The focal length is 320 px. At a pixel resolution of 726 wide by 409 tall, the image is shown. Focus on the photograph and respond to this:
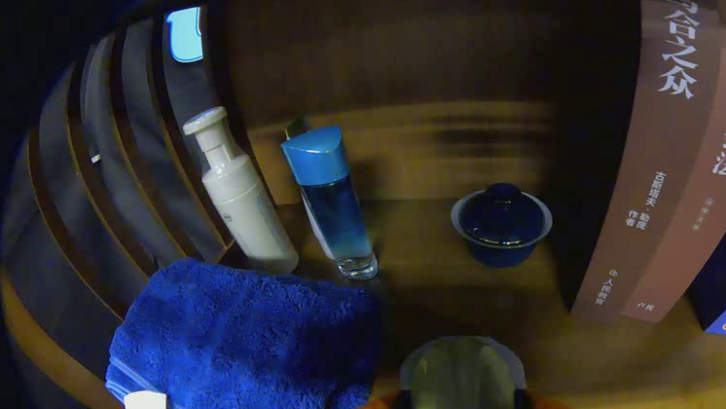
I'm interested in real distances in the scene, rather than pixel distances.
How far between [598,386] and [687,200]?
0.459 ft

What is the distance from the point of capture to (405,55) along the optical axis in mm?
256

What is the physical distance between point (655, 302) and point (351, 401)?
212mm

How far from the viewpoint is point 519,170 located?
285 millimetres

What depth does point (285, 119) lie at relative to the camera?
0.34 meters

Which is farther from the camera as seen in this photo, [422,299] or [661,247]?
[422,299]

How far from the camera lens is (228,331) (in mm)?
164

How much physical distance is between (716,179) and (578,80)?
0.17 metres

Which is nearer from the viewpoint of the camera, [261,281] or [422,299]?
[261,281]

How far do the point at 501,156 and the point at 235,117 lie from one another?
29.3 centimetres

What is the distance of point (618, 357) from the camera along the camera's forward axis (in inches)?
5.16

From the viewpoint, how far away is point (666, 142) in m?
0.09

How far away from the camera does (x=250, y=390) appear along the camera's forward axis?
0.13 m

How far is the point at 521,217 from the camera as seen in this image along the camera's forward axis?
0.21 meters

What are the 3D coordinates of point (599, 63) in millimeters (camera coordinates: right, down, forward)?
(177, -155, 192)

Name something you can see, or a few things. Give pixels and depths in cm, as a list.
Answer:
- wooden counter (664, 386): 9.7 cm

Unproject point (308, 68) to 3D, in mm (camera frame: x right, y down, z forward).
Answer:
(-66, -156, 291)

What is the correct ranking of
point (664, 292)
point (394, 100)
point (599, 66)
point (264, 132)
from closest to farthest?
point (664, 292)
point (599, 66)
point (394, 100)
point (264, 132)
